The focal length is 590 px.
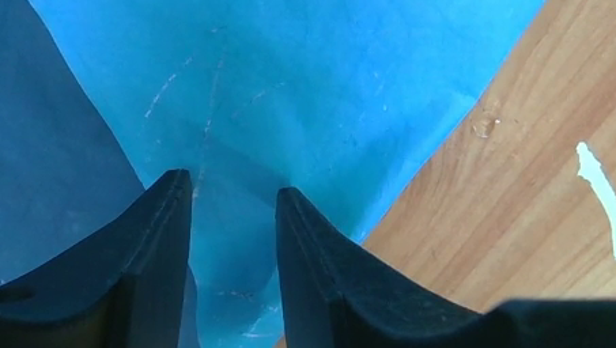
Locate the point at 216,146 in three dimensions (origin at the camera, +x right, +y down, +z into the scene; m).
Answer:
(-0.023, -0.007, 0.145)

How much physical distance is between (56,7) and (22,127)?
3.6 cm

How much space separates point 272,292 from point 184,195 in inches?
1.67

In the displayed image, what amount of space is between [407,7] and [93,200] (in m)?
0.10

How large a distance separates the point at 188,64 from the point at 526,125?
80 millimetres

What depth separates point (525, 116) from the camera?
142 millimetres

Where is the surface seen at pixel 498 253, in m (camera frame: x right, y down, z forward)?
(0.048, 0.020, 0.160)

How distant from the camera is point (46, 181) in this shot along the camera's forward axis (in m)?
0.15

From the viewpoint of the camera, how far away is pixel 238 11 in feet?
0.42

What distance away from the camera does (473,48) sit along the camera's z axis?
133 millimetres

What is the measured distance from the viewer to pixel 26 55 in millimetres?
137

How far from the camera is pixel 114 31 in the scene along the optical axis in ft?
0.43

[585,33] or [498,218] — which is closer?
[585,33]

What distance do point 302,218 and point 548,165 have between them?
6.6 cm

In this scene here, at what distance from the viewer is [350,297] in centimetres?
8.0

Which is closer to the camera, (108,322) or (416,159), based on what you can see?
(108,322)

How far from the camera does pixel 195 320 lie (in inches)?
6.63

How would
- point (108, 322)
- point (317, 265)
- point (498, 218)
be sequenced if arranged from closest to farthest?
point (108, 322)
point (317, 265)
point (498, 218)

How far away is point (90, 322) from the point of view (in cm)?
6.0

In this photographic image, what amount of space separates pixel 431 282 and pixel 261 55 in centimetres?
7.7

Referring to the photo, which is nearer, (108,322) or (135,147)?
(108,322)

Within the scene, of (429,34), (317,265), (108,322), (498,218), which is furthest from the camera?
(498,218)

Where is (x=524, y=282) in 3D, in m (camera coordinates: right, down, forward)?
(0.055, 0.027, 0.163)
